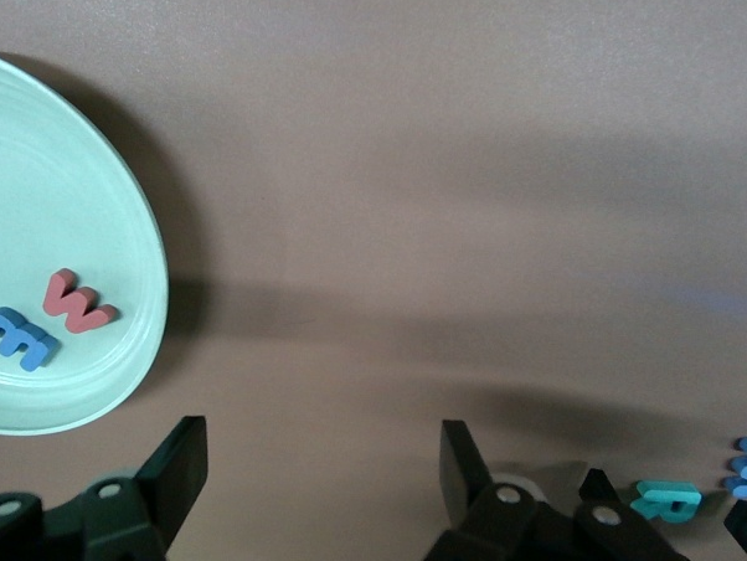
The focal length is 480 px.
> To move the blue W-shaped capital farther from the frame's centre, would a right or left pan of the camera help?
Right.
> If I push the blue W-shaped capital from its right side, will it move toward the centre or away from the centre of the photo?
Away from the centre.
